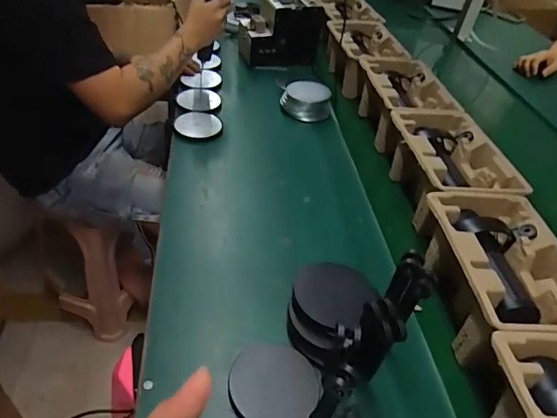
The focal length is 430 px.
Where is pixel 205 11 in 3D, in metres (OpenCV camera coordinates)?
(-0.156, -0.414, 0.891)

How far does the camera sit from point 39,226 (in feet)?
3.625

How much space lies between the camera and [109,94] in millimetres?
750

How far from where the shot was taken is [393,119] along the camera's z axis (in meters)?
0.785

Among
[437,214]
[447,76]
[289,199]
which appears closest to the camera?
[437,214]

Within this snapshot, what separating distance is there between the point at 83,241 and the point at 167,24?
0.651m

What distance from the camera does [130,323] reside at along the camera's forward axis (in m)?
1.234

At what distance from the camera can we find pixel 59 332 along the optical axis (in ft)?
4.066

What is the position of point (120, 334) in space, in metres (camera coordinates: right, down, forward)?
(-0.461, 0.363, 1.228)

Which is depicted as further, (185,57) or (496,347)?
(185,57)

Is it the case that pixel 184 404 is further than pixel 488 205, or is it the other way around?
pixel 488 205

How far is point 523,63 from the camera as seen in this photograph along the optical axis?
122.5cm

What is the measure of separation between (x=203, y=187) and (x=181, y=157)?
0.306 feet

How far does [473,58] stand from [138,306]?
4.076 ft

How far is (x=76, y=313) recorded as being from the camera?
1.206 m

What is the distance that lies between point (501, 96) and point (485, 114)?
93 mm

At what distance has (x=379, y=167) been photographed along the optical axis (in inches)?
34.15

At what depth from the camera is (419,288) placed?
45.9 cm

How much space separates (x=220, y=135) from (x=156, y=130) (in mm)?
385

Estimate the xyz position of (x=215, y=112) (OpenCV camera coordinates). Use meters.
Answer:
(-0.136, -0.205, 0.902)

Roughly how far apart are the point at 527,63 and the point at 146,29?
103.3cm

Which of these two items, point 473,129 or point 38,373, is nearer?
point 473,129

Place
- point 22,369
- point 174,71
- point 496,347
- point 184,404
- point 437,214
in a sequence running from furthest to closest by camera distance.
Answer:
point 22,369 > point 174,71 > point 437,214 > point 496,347 > point 184,404
